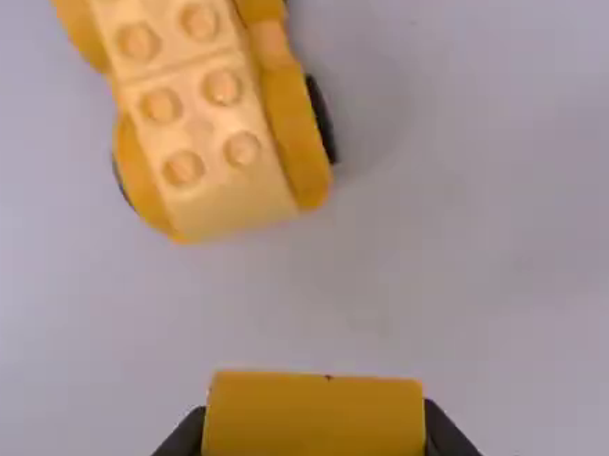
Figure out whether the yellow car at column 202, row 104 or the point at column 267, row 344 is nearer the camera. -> Going with the yellow car at column 202, row 104.
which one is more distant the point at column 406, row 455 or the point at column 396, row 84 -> The point at column 396, row 84 is deeper.
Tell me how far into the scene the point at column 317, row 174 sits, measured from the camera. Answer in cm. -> I'd estimate 14.7 cm.
